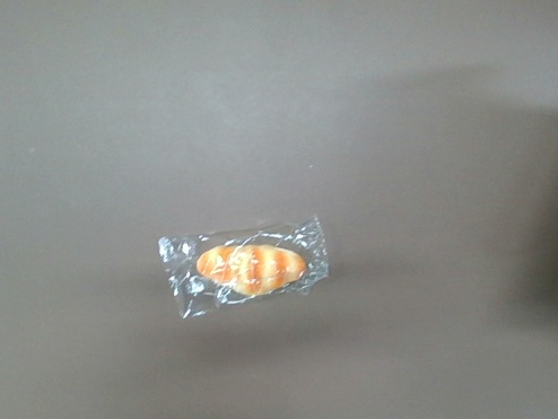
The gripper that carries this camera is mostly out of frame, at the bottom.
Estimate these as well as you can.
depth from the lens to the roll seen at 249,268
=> 52.5cm
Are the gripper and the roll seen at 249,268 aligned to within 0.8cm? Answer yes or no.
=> No
